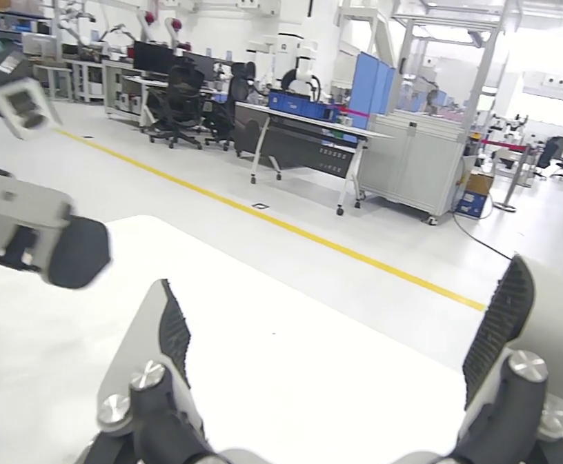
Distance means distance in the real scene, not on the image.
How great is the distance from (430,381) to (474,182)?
3.404m

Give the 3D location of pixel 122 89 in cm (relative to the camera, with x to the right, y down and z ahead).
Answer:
(-236.8, -215.6, 530.3)

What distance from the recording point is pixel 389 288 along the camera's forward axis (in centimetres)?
184.9

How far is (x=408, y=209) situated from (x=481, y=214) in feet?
2.886

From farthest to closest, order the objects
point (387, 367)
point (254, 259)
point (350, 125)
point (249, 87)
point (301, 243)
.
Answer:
point (249, 87), point (350, 125), point (301, 243), point (254, 259), point (387, 367)

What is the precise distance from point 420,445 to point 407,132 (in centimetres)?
309.0

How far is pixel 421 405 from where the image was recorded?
12.77 inches

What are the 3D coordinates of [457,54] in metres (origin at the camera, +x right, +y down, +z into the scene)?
(1.597, -1.620, 2.880)

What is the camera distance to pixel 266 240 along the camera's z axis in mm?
2308

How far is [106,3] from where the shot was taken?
5935 millimetres

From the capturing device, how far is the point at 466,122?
2.679m

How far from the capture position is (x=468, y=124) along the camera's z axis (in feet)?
8.761

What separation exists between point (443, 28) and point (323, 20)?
140.08 inches

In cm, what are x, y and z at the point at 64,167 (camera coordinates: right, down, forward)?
(-202.2, -61.2, 328.8)

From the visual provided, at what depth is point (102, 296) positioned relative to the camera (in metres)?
0.450

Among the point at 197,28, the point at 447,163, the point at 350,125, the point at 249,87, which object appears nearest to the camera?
the point at 447,163

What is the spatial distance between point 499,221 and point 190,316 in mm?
3634

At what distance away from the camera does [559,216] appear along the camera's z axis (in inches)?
141.99

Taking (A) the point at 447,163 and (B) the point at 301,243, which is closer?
(B) the point at 301,243

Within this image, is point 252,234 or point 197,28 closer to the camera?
point 252,234

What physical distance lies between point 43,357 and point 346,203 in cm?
304.1

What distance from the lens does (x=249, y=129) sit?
425.0cm

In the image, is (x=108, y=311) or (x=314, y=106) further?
(x=314, y=106)
